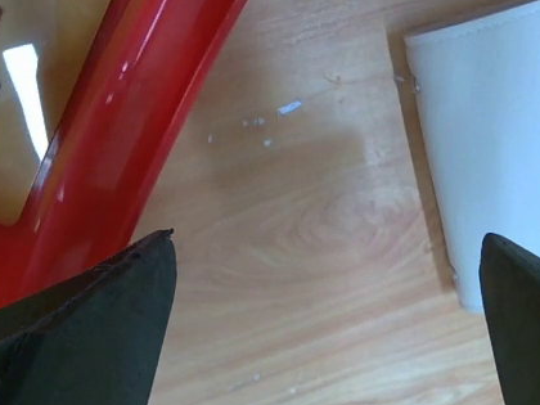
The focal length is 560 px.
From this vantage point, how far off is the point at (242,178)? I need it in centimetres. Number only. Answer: 18.3
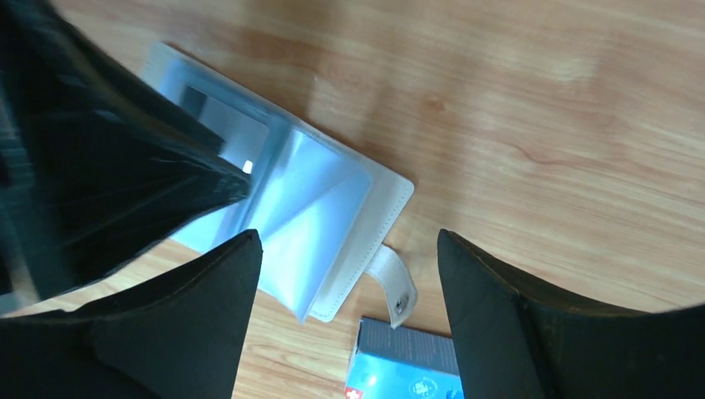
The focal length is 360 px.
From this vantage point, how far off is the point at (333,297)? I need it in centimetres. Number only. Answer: 21.8
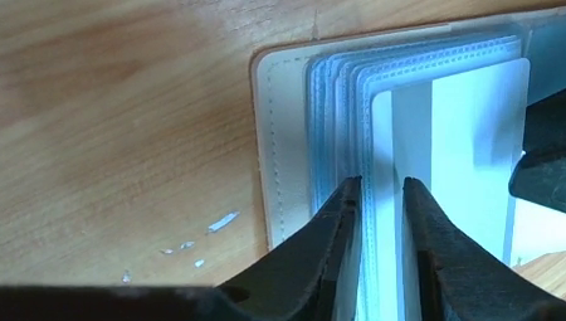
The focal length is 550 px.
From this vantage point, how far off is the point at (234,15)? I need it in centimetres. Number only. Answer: 12.6
